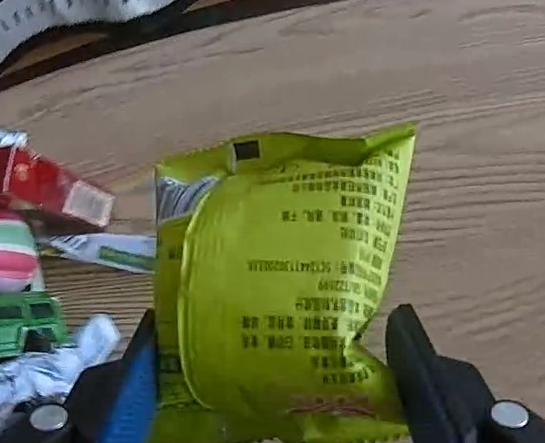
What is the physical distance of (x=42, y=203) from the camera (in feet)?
0.73

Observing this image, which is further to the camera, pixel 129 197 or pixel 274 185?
pixel 129 197

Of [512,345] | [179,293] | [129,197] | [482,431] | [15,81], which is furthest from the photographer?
[15,81]

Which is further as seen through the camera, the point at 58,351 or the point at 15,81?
the point at 15,81

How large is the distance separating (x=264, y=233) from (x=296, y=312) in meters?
0.02

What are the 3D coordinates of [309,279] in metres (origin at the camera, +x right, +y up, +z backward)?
(0.007, -0.012, -0.099)

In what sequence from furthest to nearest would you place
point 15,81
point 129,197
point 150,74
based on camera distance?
point 15,81
point 150,74
point 129,197

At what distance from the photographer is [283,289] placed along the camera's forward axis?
9.9 centimetres

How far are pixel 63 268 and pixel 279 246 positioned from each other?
207mm

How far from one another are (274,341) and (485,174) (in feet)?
0.64

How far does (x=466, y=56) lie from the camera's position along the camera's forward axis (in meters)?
0.32

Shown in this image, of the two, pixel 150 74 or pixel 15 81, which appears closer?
pixel 150 74

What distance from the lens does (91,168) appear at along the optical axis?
1.062 ft

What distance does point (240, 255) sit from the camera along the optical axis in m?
0.10

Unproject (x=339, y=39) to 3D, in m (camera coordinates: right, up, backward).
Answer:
(0.051, 0.139, -0.365)

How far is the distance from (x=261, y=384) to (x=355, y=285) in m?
0.03

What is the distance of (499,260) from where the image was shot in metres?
0.21

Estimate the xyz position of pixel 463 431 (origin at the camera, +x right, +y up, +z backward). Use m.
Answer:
(0.031, -0.034, -0.072)

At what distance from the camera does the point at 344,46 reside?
0.36 m

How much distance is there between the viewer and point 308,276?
0.326 ft

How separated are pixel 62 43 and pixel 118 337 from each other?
2.718ft

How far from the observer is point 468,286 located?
0.21m

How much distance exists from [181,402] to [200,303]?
0.090ft
